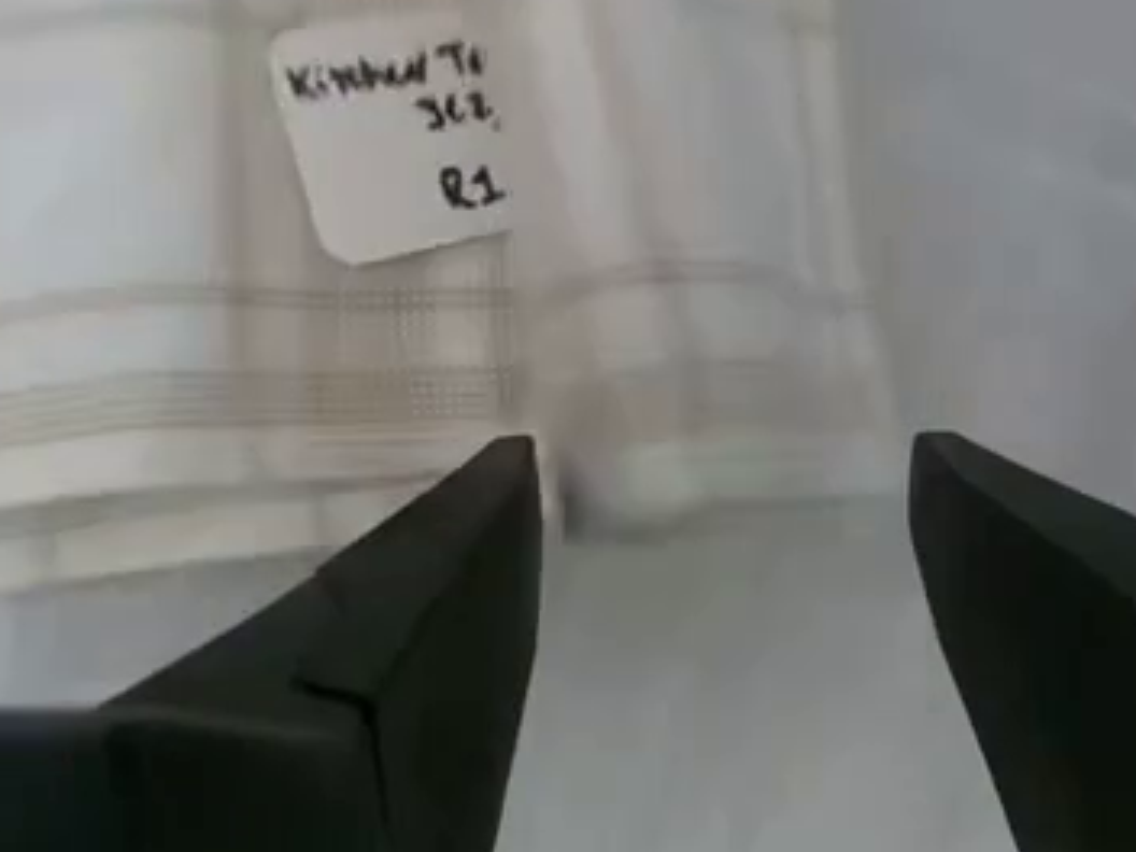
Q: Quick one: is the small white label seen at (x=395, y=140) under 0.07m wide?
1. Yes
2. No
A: 1
